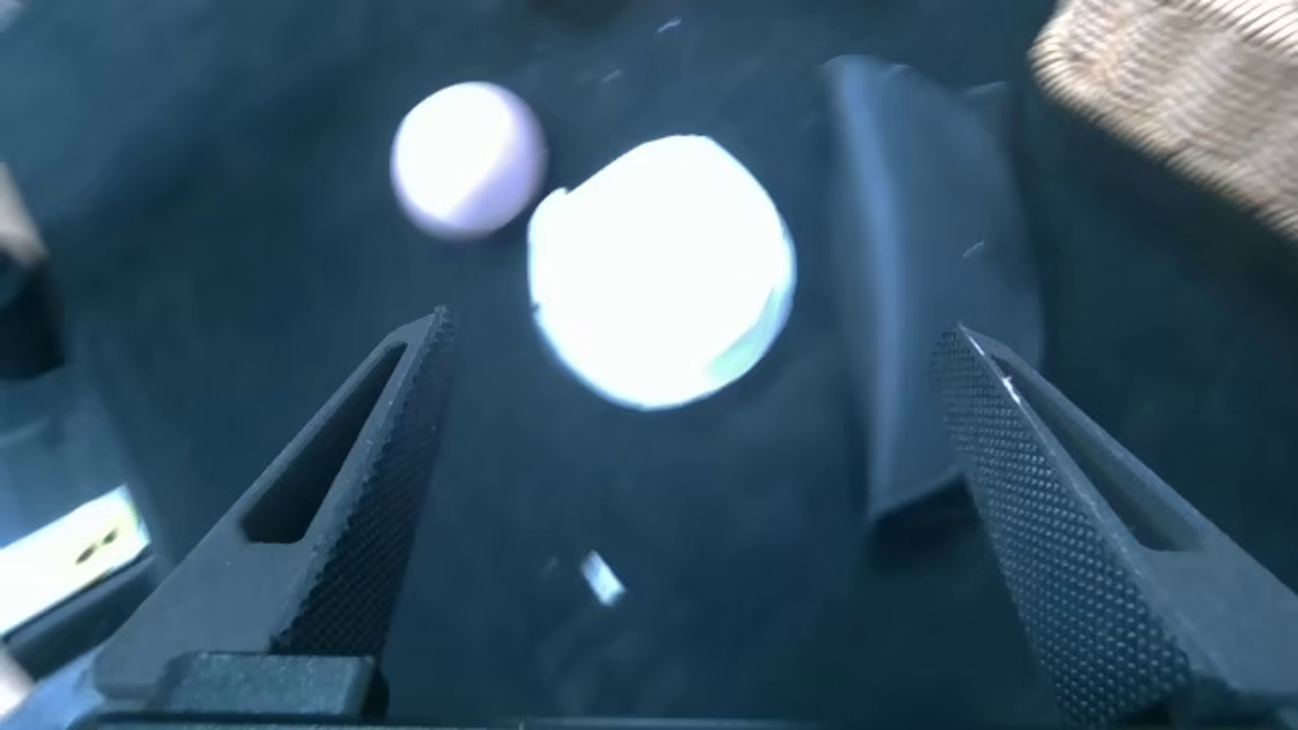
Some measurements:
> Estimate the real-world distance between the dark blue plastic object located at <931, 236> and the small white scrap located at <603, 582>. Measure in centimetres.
18.2
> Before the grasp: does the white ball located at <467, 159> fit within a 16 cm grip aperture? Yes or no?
yes
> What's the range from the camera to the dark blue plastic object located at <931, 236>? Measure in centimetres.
22.6
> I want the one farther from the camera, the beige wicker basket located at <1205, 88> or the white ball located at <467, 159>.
white ball
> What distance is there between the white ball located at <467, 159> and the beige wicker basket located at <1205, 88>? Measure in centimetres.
27.5
